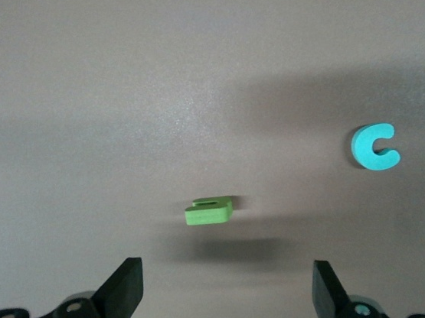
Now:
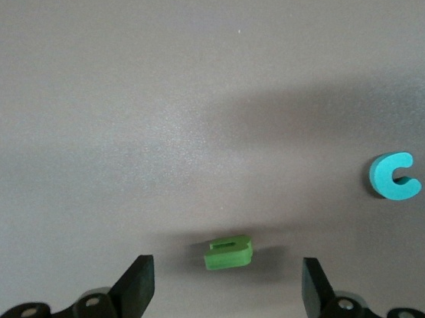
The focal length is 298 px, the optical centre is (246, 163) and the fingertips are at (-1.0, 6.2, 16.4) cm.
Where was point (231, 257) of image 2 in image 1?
[211, 214]
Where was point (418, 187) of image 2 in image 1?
[397, 158]
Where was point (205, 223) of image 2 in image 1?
[194, 193]
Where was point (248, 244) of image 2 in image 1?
[228, 204]
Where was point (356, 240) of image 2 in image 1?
[334, 208]
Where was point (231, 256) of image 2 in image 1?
[211, 213]
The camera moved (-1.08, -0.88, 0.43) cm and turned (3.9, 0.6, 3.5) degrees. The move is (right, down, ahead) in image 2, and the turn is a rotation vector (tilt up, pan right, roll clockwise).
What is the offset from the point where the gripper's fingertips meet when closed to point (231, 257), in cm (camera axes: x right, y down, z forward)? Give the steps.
Match in image 1: (211, 214)
Lens distortion: small
Without the rotation = (211, 214) rotated by (-3.9, -0.6, -3.5) degrees = (211, 237)
Shift in x = 211 - 231 = -20 px
Pixels from centre = 211 - 246 = -35 px
Depth = (focal length * move right - pixels from centre * move ahead) / shift = (298 * (-1.08) - (-35) * 0.43) / (-20) = (-321.84 - (-15.05)) / (-20) = -306.79 / (-20) = 15.3 cm
Right of the camera = (x - centre x) * depth / focal length = (231 - 246) * 15.3 / 298 = -0.8 cm
Down from the camera = (y - centre y) * depth / focal length = (257 - 163) * 15.3 / 298 = 4.8 cm
From the fingertips = (right, down, depth) - fingertips = (-0.8, 4.8, 15.3) - (-1.0, 6.2, 16.4) = (0.2, -1.4, -1.1) cm
Between the fingers? maybe
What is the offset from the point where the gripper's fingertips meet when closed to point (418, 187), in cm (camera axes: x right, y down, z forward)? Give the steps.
Match in image 1: (397, 158)
Lens distortion: small
Without the rotation = (397, 158) rotated by (-3.9, -0.6, -3.5) degrees = (393, 169)
Shift in x = 393 - 418 = -25 px
Pixels from centre = 393 - 246 = 147 px
Depth = (focal length * move right - pixels from centre * move ahead) / shift = (298 * (-1.08) - 147 * 0.43) / (-25) = (-321.84 - 63.21) / (-25) = -385.05 / (-25) = 15.4 cm
Right of the camera = (x - centre x) * depth / focal length = (418 - 246) * 15.4 / 298 = 8.9 cm
Down from the camera = (y - centre y) * depth / focal length = (187 - 163) * 15.4 / 298 = 1.2 cm
From the fingertips = (right, down, depth) - fingertips = (8.9, 1.2, 15.4) - (-1.0, 6.2, 16.4) = (9.9, -5.0, -1.0) cm
Between the fingers? no
